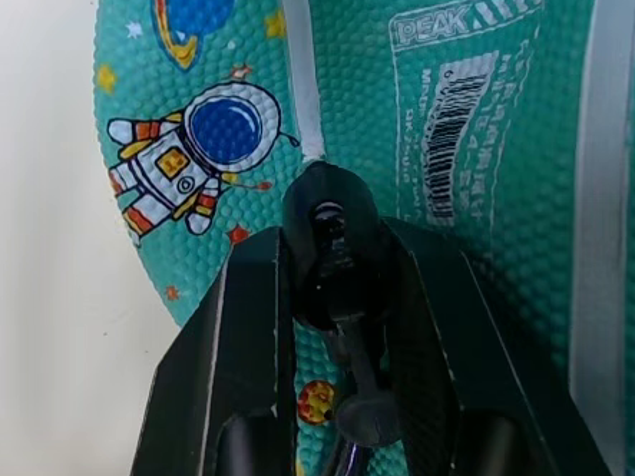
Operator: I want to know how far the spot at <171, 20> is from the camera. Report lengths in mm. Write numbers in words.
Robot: one hundred one millimetres
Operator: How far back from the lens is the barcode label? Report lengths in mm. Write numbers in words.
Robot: one hundred one millimetres
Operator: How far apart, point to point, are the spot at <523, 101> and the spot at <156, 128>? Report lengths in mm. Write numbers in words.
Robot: sixty-six millimetres
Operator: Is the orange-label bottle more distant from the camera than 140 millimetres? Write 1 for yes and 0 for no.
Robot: not in this picture
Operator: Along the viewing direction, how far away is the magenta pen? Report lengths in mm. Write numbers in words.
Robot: not in the image
